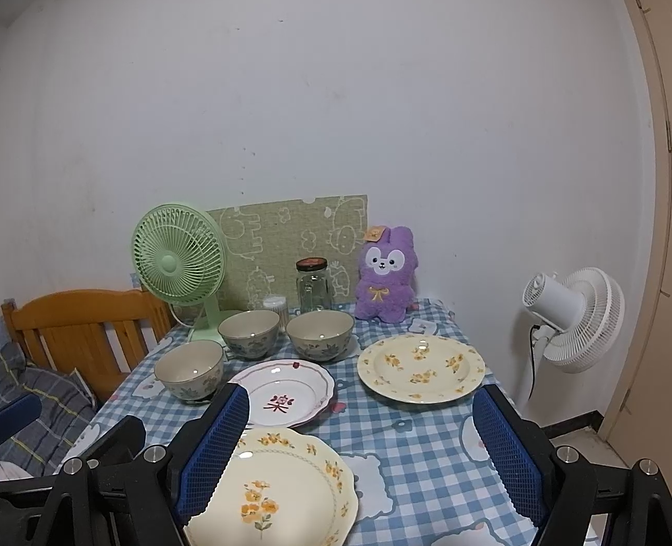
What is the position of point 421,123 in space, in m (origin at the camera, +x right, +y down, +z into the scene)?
(0.204, -0.374, 0.710)

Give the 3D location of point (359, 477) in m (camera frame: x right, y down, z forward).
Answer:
(0.024, 0.237, 0.316)

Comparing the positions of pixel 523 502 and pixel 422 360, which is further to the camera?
pixel 422 360

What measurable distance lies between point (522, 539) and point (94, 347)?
120.9 centimetres

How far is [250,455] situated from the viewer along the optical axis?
343 millimetres

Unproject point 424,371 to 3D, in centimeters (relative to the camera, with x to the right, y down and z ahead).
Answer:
(14.9, 16.6, 50.9)

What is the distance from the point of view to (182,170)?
73.5 centimetres

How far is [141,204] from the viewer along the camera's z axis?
2.467 ft

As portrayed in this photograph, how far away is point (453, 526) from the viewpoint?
0.231 meters

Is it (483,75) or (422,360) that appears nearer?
(422,360)

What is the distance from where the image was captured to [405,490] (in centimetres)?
28.9

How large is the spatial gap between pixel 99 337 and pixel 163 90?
30.65 inches

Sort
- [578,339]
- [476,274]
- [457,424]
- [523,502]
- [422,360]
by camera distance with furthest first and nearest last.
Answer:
[476,274] → [578,339] → [422,360] → [457,424] → [523,502]

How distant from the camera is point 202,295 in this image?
2.046 ft

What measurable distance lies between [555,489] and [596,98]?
1.149 metres

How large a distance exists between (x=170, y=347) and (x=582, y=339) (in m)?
0.987

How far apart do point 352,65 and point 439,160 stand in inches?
12.79

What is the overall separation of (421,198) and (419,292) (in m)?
0.248

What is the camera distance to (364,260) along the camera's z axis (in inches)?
29.23

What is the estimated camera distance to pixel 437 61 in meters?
0.658

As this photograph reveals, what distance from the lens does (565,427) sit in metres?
1.013

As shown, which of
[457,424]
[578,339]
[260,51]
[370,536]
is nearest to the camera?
[370,536]
